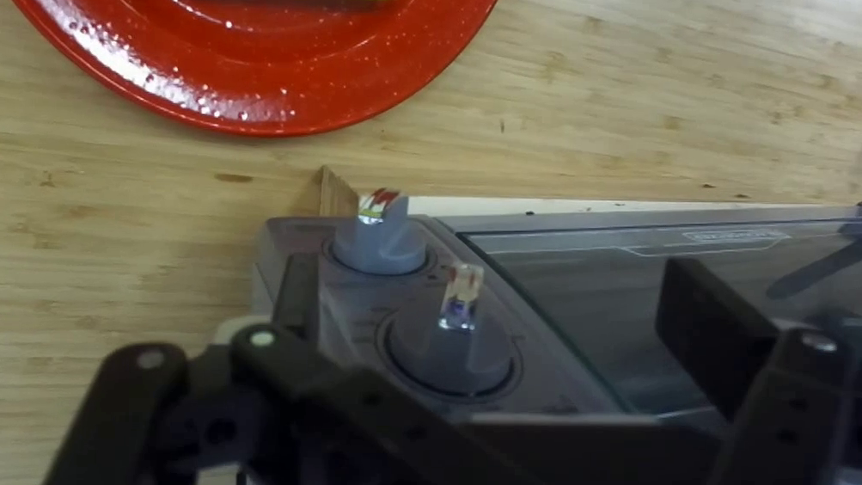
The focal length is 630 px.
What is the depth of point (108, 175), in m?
0.302
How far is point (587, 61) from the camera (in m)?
0.372
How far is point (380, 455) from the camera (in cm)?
8.1
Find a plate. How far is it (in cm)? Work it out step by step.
Location: (244, 59)
Opposite edges: (23, 12), (489, 12)
Size in the image = 489 - 23 = 466 px
Actual size: about 21.3 cm
Distance from the camera = focal length * actual size / size in the image = 630 * 21.3 / 466 = 28.8 cm
